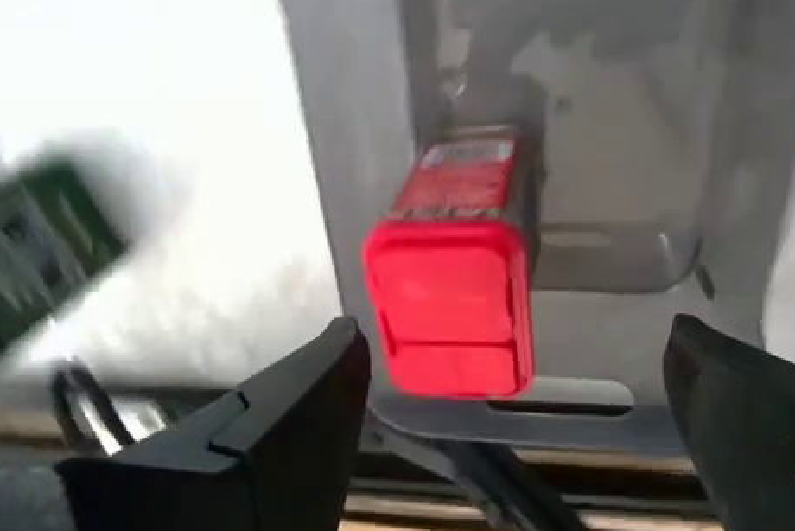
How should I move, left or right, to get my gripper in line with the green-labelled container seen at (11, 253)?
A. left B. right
A.

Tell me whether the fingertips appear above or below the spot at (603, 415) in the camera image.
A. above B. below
A.

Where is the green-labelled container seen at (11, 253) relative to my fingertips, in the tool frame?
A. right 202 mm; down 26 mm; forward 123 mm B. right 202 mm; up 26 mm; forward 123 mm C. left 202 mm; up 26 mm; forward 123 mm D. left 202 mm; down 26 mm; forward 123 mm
D.

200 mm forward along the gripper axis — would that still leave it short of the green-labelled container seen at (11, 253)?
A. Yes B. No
B.

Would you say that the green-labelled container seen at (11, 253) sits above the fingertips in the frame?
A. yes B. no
A.

